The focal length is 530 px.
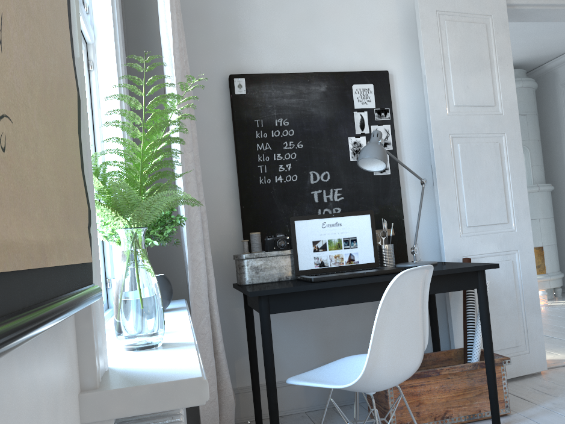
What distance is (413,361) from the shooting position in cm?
183

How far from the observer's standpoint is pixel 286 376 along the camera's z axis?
2978mm

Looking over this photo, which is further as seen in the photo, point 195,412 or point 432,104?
point 432,104

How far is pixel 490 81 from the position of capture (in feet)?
10.7

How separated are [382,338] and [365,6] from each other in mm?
2251

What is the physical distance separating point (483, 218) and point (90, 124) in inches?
89.1

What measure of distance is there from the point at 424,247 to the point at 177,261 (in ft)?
4.78

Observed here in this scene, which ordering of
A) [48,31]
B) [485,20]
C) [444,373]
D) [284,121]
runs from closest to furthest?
[48,31], [444,373], [284,121], [485,20]

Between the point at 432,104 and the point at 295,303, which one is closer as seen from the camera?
the point at 295,303

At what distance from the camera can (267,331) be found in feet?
7.34

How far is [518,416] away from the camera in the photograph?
256 cm

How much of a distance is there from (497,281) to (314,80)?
1.60 m

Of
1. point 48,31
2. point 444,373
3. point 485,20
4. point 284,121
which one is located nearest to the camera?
point 48,31

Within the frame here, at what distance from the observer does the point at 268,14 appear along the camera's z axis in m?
3.12

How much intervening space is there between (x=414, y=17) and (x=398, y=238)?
1.38 meters

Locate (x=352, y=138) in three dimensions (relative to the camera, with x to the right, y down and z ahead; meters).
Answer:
(0.41, -0.42, 3.10)

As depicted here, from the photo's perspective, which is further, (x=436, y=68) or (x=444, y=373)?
(x=436, y=68)

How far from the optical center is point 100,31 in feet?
6.71

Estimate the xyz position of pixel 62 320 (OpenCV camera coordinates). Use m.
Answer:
(-0.21, 0.10, 0.52)

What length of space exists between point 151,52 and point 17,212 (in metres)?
2.73

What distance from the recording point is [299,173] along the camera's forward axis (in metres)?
3.02

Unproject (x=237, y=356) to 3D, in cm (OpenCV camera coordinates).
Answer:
(-25, 80, 293)

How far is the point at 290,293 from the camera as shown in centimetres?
228
